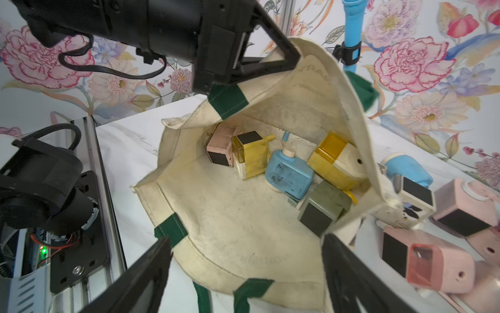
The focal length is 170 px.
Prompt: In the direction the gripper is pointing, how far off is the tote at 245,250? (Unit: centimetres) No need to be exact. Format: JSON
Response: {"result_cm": 12}

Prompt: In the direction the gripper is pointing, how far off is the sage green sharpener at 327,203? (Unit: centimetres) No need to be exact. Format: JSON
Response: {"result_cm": 16}

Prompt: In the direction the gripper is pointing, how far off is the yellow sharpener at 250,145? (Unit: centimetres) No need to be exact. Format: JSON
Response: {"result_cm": 24}

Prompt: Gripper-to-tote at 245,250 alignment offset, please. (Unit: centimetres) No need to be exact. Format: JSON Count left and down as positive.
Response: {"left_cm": 0, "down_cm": 18}

